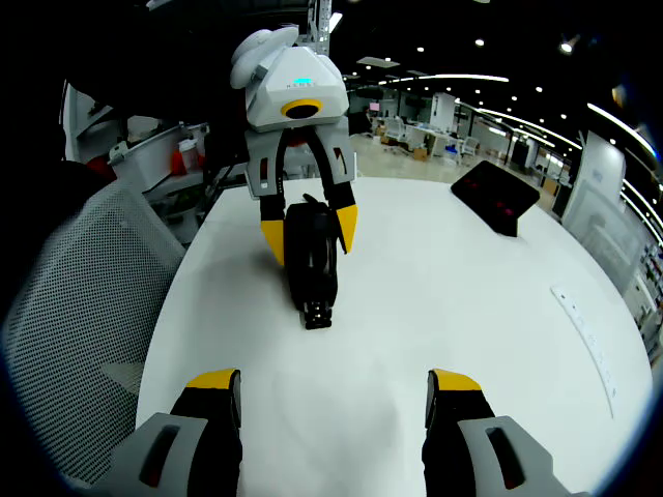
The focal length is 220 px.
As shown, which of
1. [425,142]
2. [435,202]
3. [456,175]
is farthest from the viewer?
[425,142]

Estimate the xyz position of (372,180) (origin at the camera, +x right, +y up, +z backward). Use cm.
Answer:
(10.2, 21.6, -54.0)

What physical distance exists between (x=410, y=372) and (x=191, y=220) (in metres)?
1.44

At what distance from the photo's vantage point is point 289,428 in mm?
124

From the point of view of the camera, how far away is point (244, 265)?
27.1cm

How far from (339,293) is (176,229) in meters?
1.48

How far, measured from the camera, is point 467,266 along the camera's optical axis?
26.1 centimetres

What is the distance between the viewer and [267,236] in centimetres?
19.7

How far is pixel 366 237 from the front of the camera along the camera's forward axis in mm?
320

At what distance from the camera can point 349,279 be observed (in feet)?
0.82

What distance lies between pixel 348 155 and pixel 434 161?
4.18m

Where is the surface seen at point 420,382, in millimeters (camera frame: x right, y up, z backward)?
(72, -99, -153)

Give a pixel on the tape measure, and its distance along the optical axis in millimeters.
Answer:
(312, 257), 192 millimeters

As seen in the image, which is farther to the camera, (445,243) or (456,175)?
(456,175)

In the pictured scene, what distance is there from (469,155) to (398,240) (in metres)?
5.30

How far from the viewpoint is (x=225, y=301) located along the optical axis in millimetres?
218

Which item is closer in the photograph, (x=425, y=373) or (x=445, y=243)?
(x=425, y=373)

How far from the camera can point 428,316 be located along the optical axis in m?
0.20
